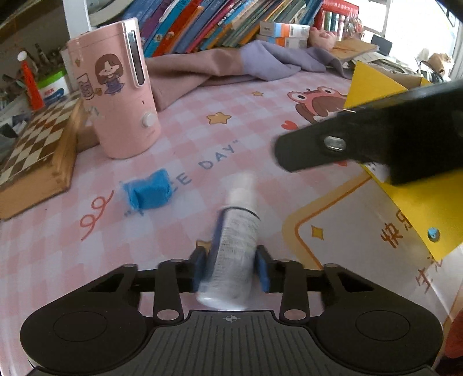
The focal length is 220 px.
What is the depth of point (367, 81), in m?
0.178
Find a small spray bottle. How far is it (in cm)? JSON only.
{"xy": [225, 285], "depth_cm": 11.4}
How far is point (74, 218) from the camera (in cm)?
18.9
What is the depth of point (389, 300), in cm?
5.6
